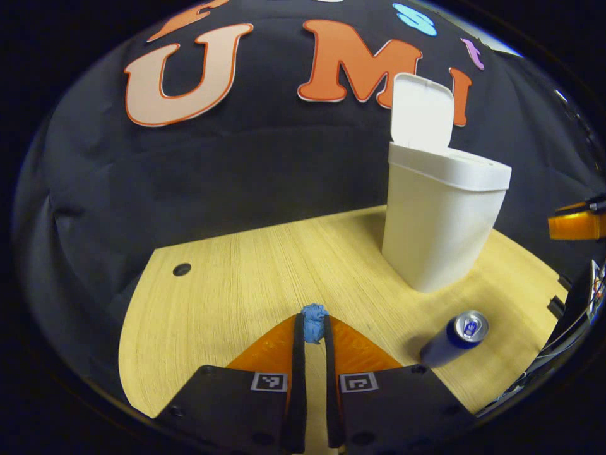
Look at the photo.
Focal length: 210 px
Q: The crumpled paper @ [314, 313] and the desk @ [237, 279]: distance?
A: In the real scene, the crumpled paper @ [314, 313] and the desk @ [237, 279] are separated by 35.9 centimetres, point to point.
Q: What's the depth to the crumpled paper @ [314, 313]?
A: The distance between the lens and the crumpled paper @ [314, 313] is 13.6 centimetres.
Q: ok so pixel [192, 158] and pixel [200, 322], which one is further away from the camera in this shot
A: As for pixel [192, 158] and pixel [200, 322], the farther away is pixel [192, 158].
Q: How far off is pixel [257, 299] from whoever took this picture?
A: In this image, the depth of pixel [257, 299] is roughly 39.6 centimetres.
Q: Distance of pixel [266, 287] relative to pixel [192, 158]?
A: Pixel [192, 158] and pixel [266, 287] sit about 37.2 centimetres from each other.
